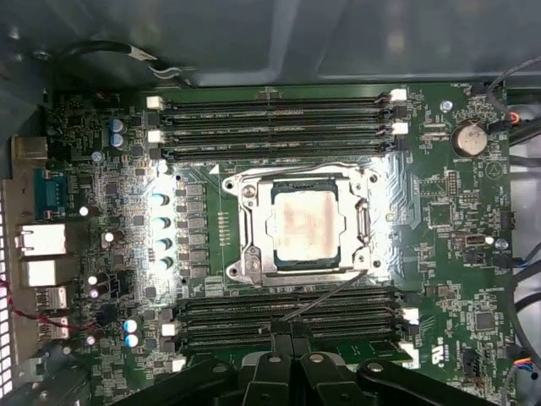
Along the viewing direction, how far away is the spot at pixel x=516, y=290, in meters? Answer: Roughly 0.240 m.
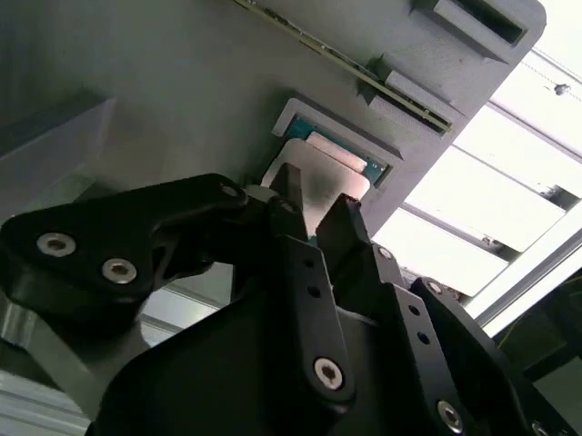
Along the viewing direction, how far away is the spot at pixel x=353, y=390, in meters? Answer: Roughly 0.064 m.
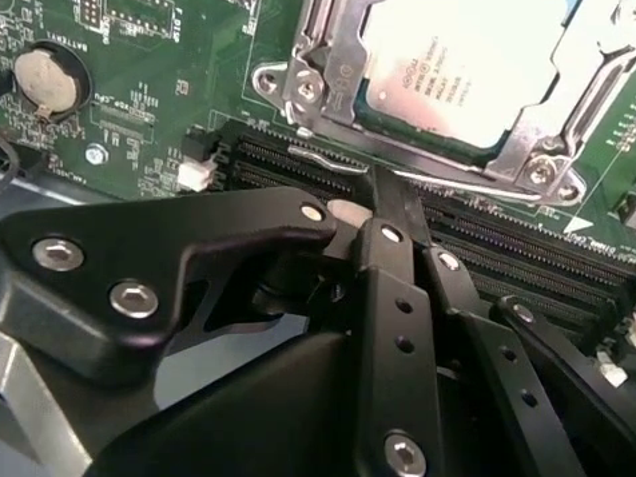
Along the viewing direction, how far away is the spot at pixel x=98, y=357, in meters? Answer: Roughly 0.069 m.
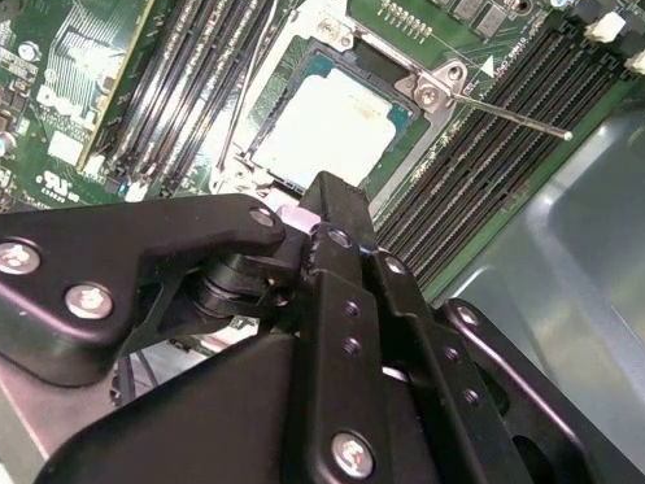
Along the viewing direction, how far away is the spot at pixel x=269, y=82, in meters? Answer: Roughly 0.205 m.
